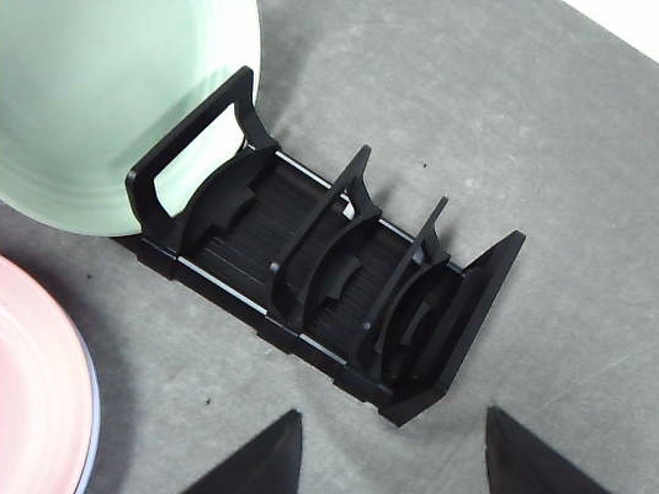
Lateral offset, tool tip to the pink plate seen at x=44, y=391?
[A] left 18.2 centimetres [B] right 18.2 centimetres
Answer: [A] left 18.2 centimetres
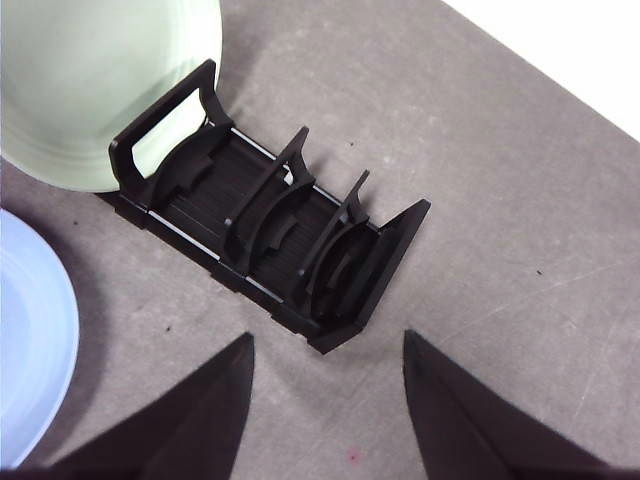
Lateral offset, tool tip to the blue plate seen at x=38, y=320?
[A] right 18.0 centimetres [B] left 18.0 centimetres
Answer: [B] left 18.0 centimetres
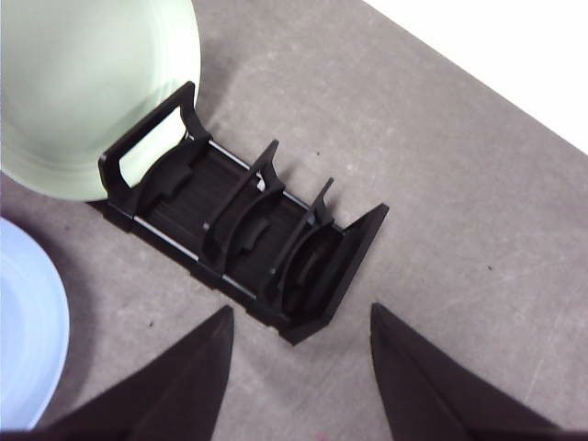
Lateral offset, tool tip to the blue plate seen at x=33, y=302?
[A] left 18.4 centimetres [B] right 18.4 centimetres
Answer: [A] left 18.4 centimetres
